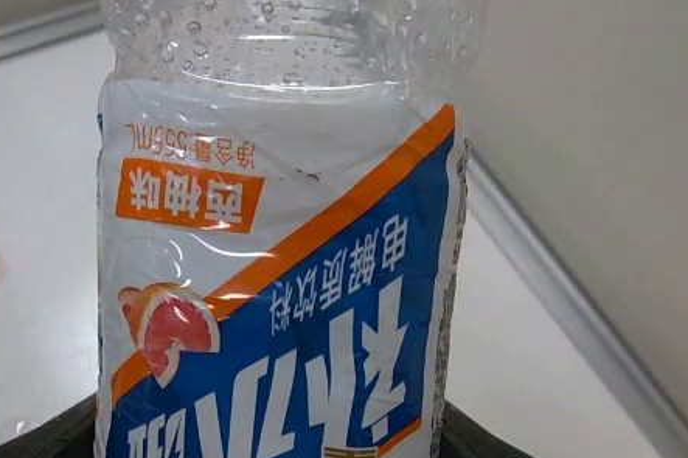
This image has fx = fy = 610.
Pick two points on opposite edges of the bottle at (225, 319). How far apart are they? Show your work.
Physical size ≈ 5.4 cm
Opposite edges: (100, 319), (448, 321)
Size in pixels = √((448 − 100)² + (321 − 319)²) = 348 px
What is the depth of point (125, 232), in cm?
8.8
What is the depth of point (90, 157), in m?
0.600
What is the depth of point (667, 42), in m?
0.416
